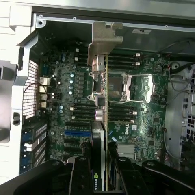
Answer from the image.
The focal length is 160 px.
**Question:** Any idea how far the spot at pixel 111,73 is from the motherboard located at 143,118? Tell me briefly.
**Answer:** Roughly 133 mm.

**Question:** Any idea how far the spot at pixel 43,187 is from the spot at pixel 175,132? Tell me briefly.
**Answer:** Roughly 401 mm.

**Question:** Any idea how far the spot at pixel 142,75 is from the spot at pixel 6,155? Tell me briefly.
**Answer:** Roughly 395 mm.

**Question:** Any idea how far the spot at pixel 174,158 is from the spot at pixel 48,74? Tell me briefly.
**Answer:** Roughly 372 mm.

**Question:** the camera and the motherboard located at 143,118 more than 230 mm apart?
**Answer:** Yes

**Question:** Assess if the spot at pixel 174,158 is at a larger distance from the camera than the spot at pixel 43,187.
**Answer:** Yes

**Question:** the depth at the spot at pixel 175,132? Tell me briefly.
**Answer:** Somewhere near 413 mm.

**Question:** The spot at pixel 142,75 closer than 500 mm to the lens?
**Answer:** Yes

